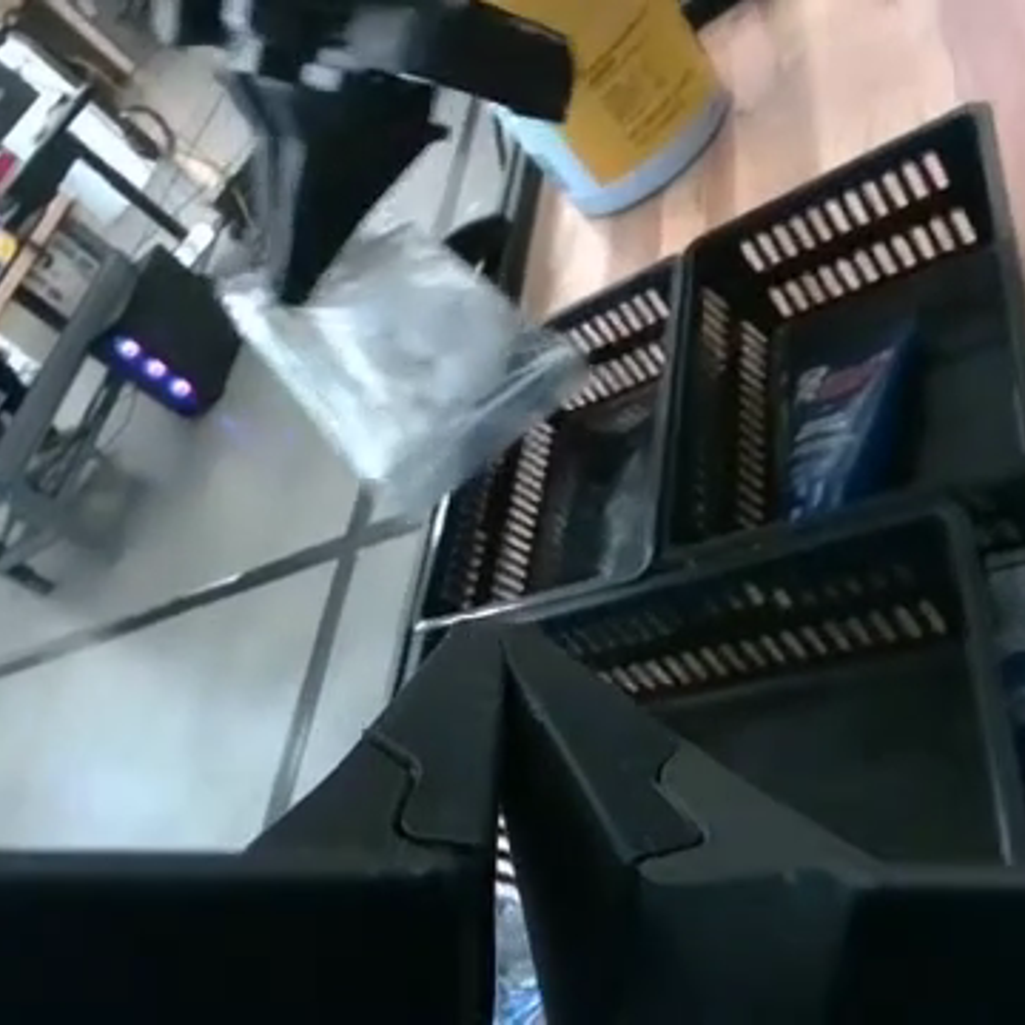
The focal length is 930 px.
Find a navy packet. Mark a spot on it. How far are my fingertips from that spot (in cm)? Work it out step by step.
Where the fingertips would meet: at (499, 683), depth ≈ 11.0 cm
Navy packet: at (847, 414), depth ≈ 32.4 cm
Ahead = object depth - fingertip depth = 32.4 - 11.0 = 21.4 cm
Right of the fingertips ≈ 14.3 cm
Down from the fingertips ≈ -5.7 cm
Distance = √(ahead² + right² + down²) = √(21.4² + 14.3² + (-5.7)²) = 26.4 cm
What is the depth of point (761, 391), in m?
0.37
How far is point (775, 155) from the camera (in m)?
0.46
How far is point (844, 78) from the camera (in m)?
0.46
